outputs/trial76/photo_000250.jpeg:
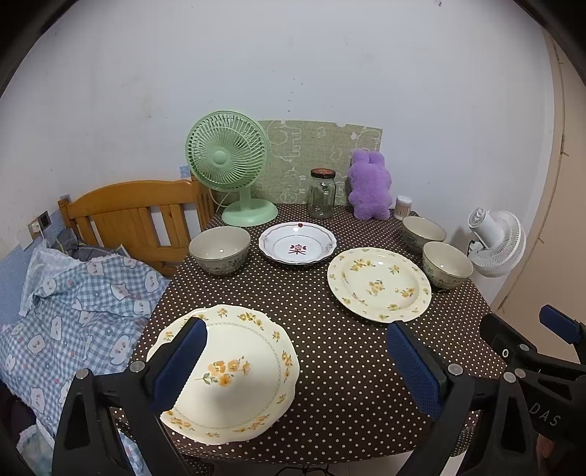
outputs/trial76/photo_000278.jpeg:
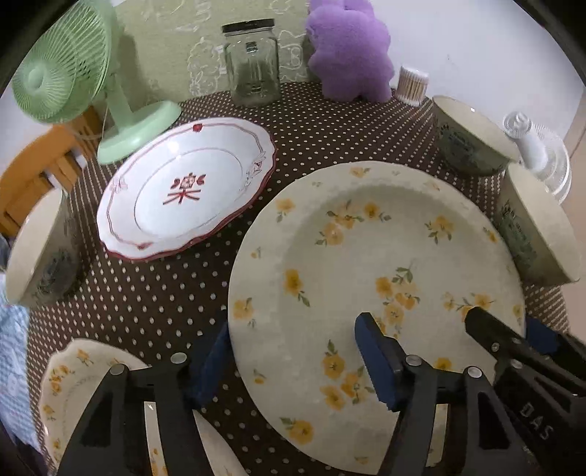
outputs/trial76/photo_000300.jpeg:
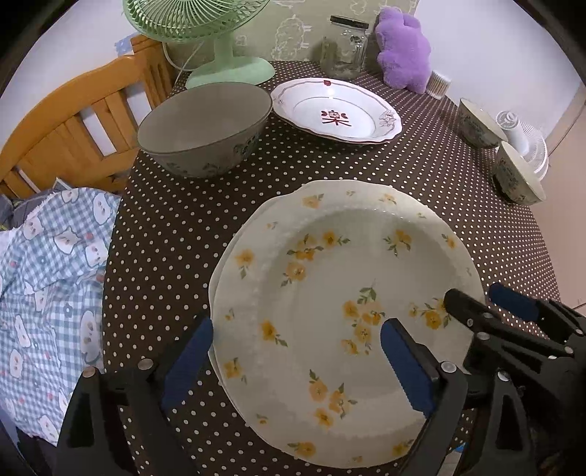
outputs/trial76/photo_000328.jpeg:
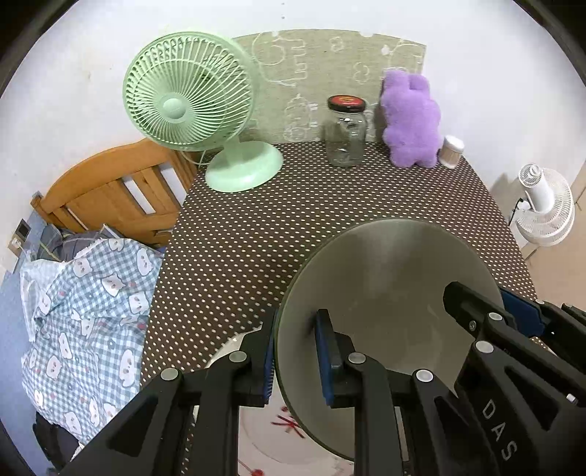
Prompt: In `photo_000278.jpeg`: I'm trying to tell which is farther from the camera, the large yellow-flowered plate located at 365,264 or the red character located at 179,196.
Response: the red character

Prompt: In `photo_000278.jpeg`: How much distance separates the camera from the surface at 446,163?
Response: 215 millimetres

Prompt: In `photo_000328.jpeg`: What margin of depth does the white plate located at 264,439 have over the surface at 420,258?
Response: 59 millimetres

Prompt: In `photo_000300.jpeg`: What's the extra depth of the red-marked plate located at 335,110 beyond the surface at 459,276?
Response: 125 millimetres

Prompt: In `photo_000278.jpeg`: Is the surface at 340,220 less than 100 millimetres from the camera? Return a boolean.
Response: false

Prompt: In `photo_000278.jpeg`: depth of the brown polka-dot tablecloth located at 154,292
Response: 142 millimetres

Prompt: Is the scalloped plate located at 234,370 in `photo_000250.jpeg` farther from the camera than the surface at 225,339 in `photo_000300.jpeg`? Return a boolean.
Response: true

